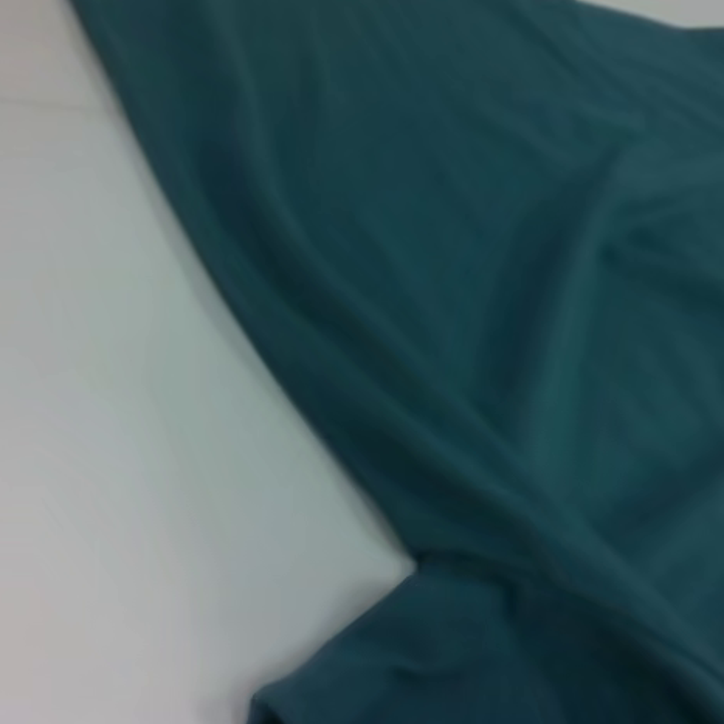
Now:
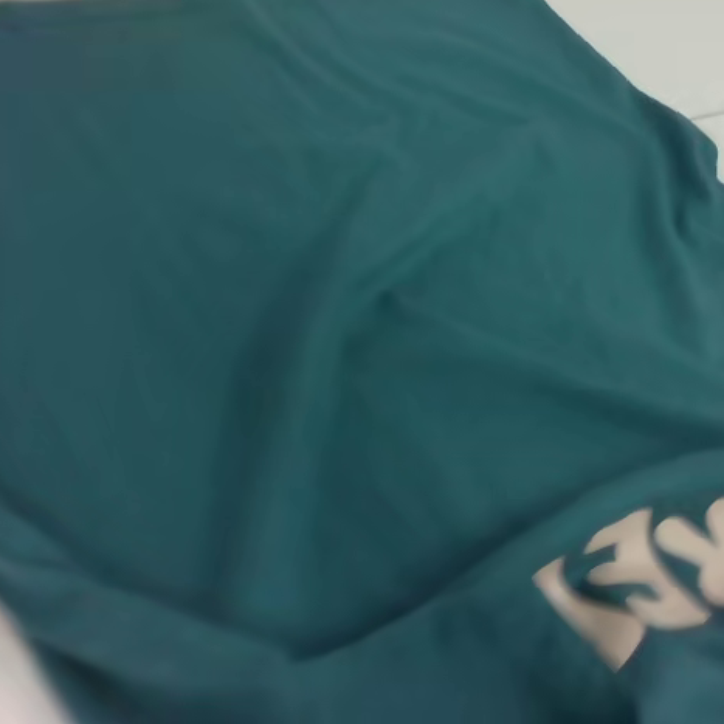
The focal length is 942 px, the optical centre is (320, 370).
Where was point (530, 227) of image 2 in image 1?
out of view
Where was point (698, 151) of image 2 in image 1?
out of view
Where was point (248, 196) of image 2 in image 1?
[523, 128]
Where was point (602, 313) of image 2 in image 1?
out of view
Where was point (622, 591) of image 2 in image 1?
out of view
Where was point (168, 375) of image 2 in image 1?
[462, 229]
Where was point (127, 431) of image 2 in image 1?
[432, 256]
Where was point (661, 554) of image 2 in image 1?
out of view
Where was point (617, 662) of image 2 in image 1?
out of view
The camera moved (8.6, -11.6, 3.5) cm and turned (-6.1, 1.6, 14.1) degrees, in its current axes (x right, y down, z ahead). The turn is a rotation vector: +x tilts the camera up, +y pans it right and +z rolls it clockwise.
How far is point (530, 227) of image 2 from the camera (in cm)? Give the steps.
Match in image 1: out of view, so can't triangulate
Estimated depth ≈ 47.1 cm
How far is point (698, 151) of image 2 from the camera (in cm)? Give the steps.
Match in image 1: out of view, so can't triangulate
Estimated depth ≈ 53.7 cm
